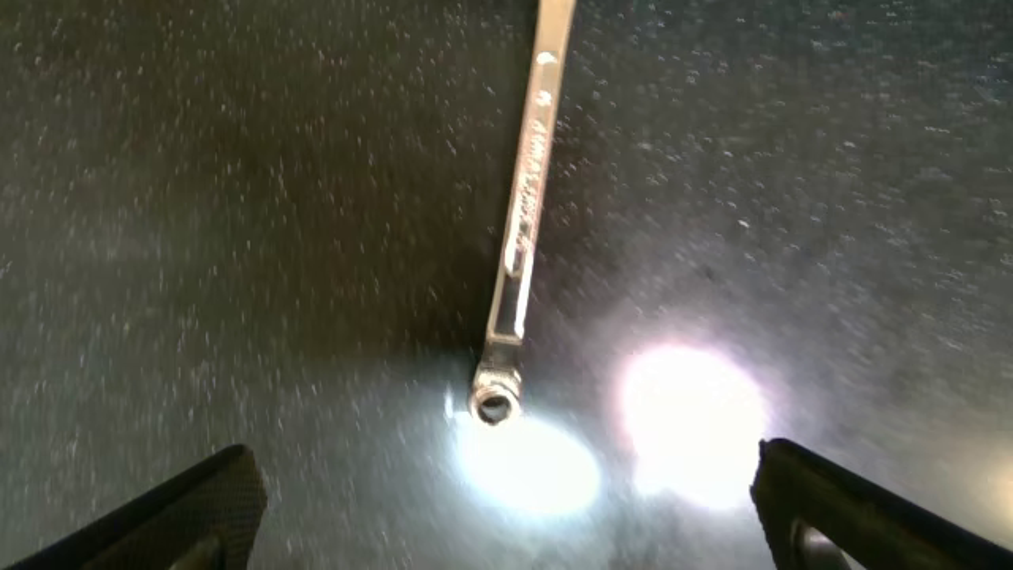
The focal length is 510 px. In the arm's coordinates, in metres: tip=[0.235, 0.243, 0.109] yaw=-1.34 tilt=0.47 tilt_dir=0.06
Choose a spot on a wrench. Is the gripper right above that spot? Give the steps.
Wrench: at (523, 222)
Where the gripper would land: (492, 385)
Error right in the image ~ 0.011 m
Error up in the image ~ 0.060 m
Image right, in the arm's axes = (cos(yaw), sin(yaw)) = (cos(-1.34), sin(-1.34)) = (0.229, -0.973)
Image up, in the arm's axes = (-sin(yaw), cos(yaw)) = (0.973, 0.229)
Move = error right * image right + error up * image up = 0.011 * (0.229, -0.973) + 0.060 * (0.973, 0.229) = (0.061, 0.003) m
Target = tip + move = (0.235, 0.243) + (0.061, 0.003) = (0.296, 0.246) m
Distance to move = sqrt(0.061**2 + 0.003**2) = 0.061 m
Lined up (within 0.02 m)? 0.061 >= 0.02, so no
